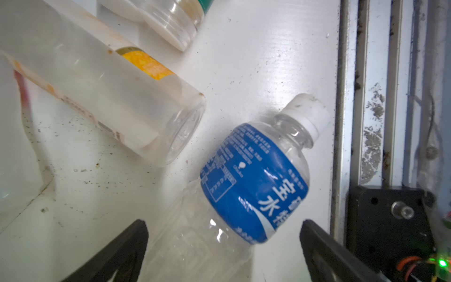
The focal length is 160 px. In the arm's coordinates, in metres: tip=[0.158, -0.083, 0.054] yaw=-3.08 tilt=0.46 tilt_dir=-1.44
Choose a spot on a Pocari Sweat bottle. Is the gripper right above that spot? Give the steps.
Pocari Sweat bottle: at (232, 208)
Spot straight below the gripper: (225, 199)
Gap right in the picture ≈ 0.004 m
Gap up in the picture ≈ 0.018 m, ignoring height (the point only appears below the landing spot because of the viewpoint)
Picture right, in the arm's axes = (cos(yaw), sin(yaw)) = (cos(-3.08), sin(-3.08)) = (-0.998, -0.062)
Picture up, in the arm's axes = (-sin(yaw), cos(yaw)) = (0.062, -0.998)
Move = gap right × picture right + gap up × picture up = 0.004 × (-0.998, -0.062) + 0.018 × (0.062, -0.998) = (-0.003, -0.018) m
Target = tip + move = (0.158, -0.083) + (-0.003, -0.018) = (0.155, -0.101) m
Distance to move = √((-0.003)² + (-0.018)²) = 0.018 m
Lined up (within 0.02 m)? 0.018 < 0.02, so yes
